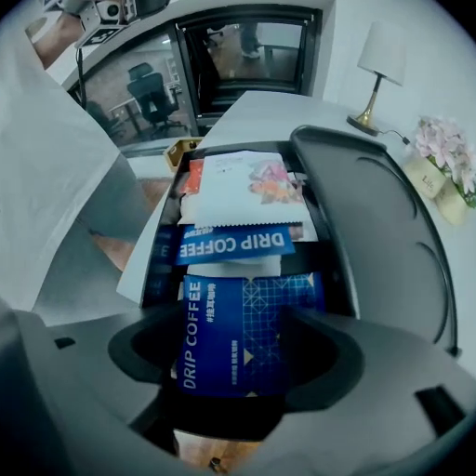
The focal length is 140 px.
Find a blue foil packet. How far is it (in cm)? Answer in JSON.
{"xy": [212, 244], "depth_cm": 11.3}
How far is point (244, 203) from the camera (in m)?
0.103
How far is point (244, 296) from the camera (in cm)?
10.2
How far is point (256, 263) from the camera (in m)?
0.116
